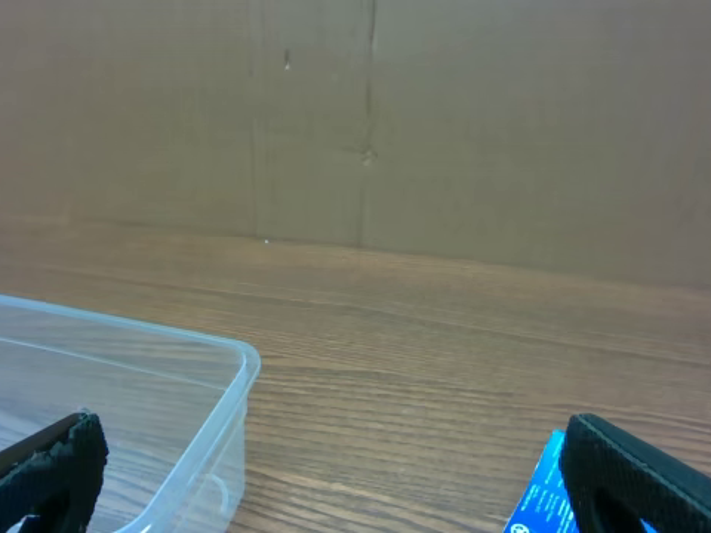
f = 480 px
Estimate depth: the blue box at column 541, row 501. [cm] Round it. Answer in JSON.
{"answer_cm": 27}
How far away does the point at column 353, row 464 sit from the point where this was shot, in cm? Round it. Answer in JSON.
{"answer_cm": 32}
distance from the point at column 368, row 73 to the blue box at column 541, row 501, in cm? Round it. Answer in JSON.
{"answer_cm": 46}
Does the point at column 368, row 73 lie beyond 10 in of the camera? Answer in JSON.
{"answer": true}
